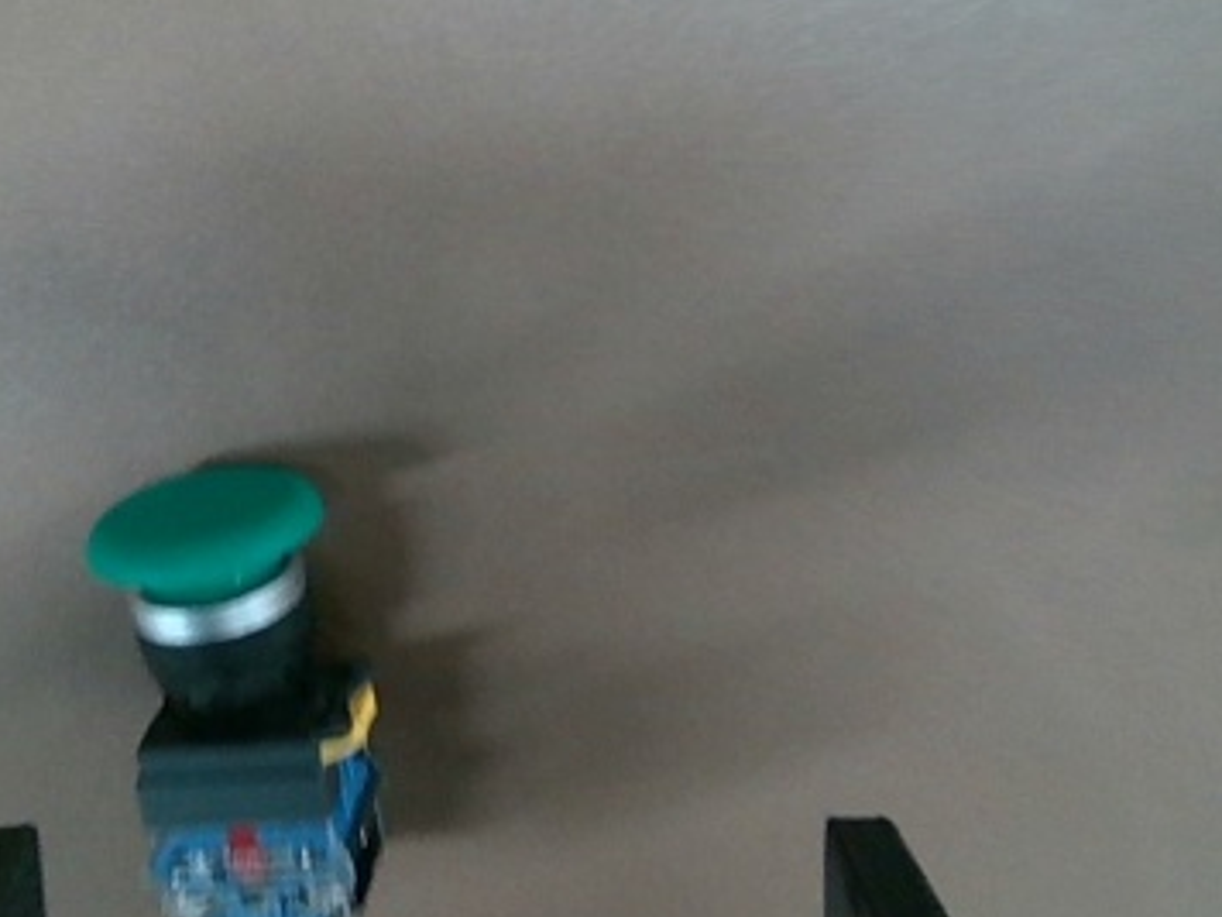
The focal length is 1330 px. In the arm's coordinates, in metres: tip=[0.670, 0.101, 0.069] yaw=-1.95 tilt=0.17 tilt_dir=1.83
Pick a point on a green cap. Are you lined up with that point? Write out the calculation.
Green cap: pixel (197, 540)
Where the gripper would land: (517, 595)
Gap right in the image ≈ -0.049 m
Gap up in the image ≈ 0.018 m
Image right, in the arm's axes = (cos(yaw), sin(yaw)) = (cos(-1.95), sin(-1.95)) = (-0.370, -0.929)
Image up, in the arm's axes = (-sin(yaw), cos(yaw)) = (0.929, -0.370)
Move = gap right × image right + gap up × image up = -0.049 × (-0.370, -0.929) + 0.018 × (0.929, -0.370) = (0.035, 0.039) m
Goal = tip + move = (0.670, 0.101) + (0.035, 0.039) = (0.705, 0.140) m
Distance to move = √(0.035² + 0.039²) = 0.052 m
Lined up (within 0.02 m)? 0.052 ≥ 0.02, so no
